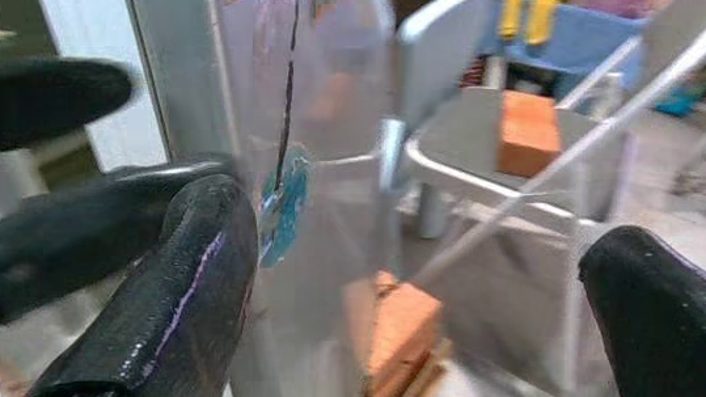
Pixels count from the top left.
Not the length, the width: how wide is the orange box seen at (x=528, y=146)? About 9.7cm
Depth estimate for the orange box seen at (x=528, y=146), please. About 85.8cm
